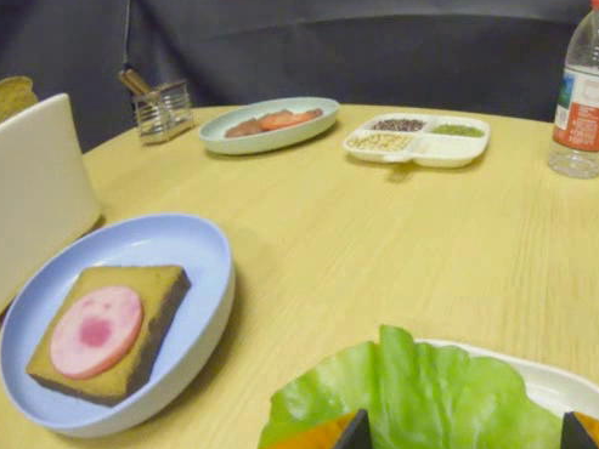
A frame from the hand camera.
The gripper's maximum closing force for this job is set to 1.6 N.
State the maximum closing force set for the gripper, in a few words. 1.6 N
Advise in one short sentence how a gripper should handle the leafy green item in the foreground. Grip it lightly near an edge so the soft-looking leaf doesn't tear or crumple.
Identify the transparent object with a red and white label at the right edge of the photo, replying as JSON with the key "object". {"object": "plastic bottle"}
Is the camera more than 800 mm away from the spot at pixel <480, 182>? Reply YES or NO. NO
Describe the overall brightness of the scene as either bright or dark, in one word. Bright
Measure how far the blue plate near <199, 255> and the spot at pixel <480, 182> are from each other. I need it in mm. 268 mm
